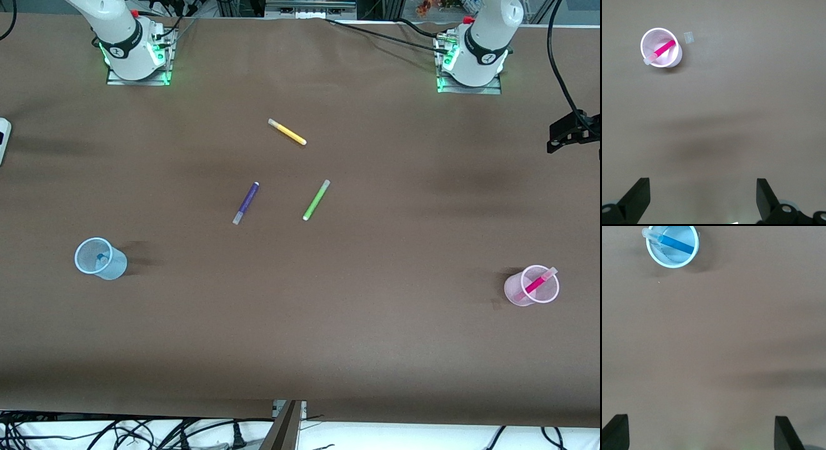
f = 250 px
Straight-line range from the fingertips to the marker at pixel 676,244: 0.38 m.
